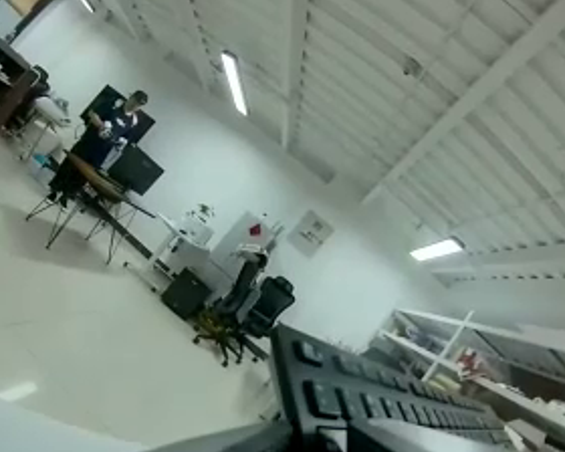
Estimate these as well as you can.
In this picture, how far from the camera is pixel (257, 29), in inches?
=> That's 121.8 inches.
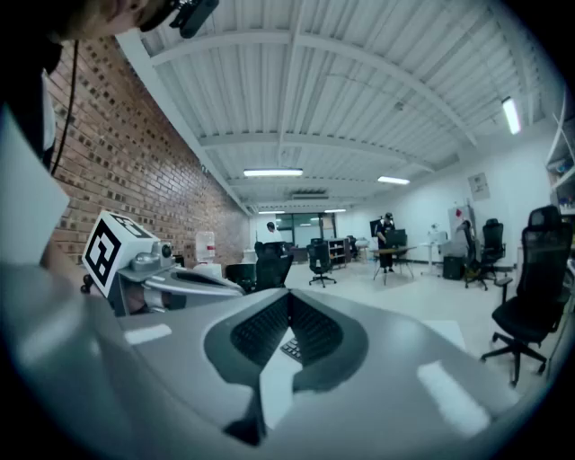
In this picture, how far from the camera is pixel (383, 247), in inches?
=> That's 117.1 inches.
